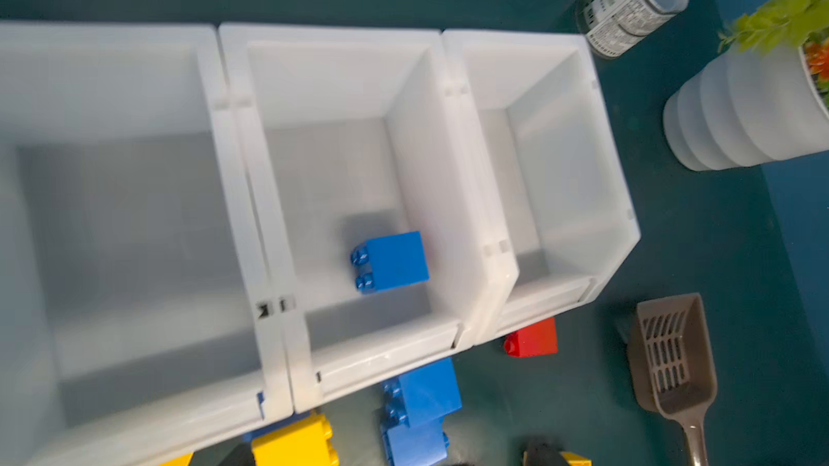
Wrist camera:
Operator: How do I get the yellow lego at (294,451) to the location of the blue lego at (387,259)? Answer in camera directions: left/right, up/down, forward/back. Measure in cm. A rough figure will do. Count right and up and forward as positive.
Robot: [5, 10, 3]
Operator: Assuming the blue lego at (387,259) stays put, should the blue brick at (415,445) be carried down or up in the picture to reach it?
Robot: up
